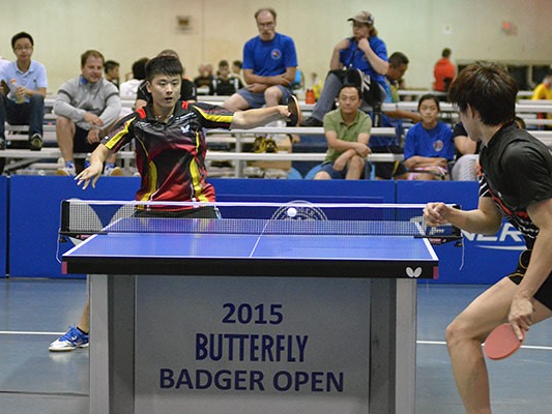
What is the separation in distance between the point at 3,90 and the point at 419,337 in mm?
5133

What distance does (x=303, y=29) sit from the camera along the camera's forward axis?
70.1 feet

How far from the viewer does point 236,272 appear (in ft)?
12.6

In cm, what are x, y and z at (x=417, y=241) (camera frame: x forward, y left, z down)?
(451, -68, 17)

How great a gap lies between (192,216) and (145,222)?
492 millimetres

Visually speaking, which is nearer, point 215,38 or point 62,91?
point 62,91

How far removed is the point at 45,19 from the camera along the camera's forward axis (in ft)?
68.7

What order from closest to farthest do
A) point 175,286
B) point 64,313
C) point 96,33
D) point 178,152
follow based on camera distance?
point 175,286, point 178,152, point 64,313, point 96,33

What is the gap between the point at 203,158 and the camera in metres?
5.59

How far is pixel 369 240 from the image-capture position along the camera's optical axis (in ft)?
14.9

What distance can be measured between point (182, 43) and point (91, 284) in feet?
58.3

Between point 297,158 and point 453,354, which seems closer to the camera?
point 453,354

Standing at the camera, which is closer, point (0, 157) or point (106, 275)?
point (106, 275)

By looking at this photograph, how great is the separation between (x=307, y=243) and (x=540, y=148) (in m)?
1.34

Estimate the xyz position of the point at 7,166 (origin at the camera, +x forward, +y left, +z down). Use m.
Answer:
(9.99, 2.83, -0.43)

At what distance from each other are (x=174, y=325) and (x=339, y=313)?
760mm

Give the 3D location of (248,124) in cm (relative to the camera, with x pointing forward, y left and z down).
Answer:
(545, 16, -47)

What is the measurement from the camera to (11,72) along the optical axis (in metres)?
9.68

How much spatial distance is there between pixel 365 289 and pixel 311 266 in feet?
1.86

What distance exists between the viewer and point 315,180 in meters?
8.12

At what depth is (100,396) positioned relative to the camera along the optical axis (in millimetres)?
4031

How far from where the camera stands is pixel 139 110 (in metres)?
5.50

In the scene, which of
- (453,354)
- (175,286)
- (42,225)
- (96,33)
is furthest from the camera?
(96,33)
